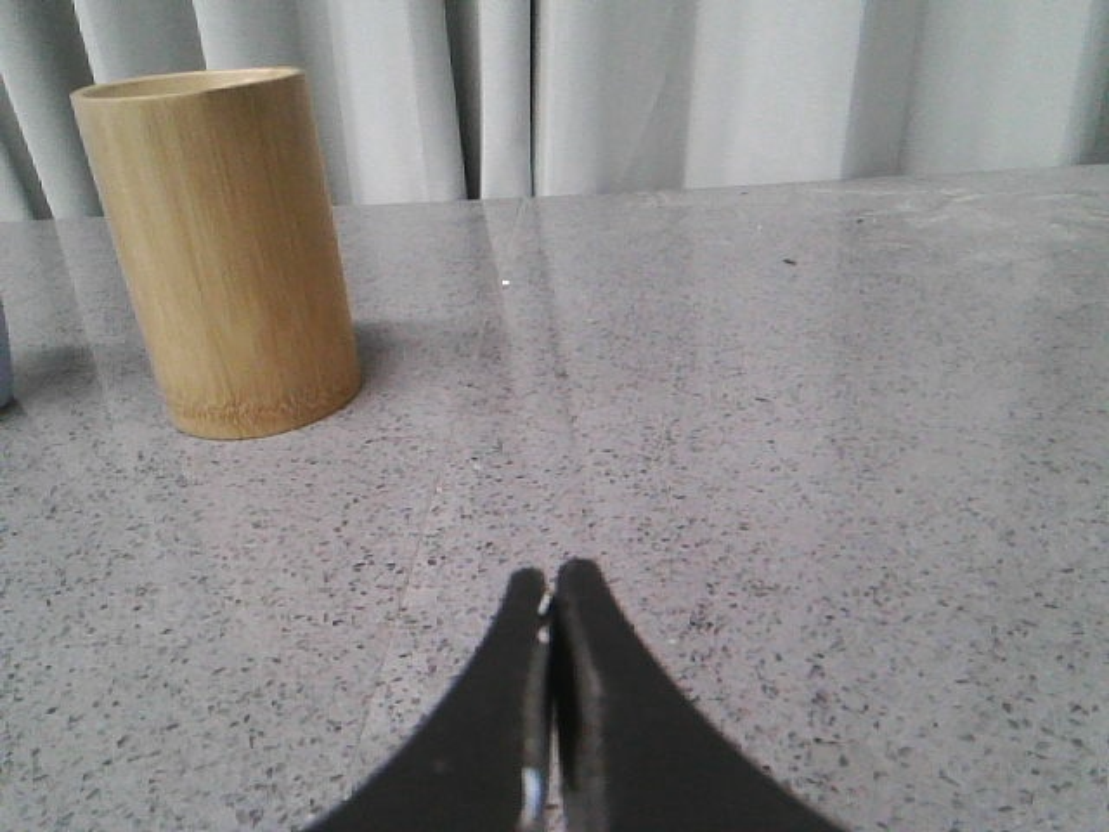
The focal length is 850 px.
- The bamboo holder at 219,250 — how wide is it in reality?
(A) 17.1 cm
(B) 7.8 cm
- B
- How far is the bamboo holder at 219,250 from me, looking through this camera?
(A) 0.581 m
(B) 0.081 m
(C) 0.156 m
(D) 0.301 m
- D
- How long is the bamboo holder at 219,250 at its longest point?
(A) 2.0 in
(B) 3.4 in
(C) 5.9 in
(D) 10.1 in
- C
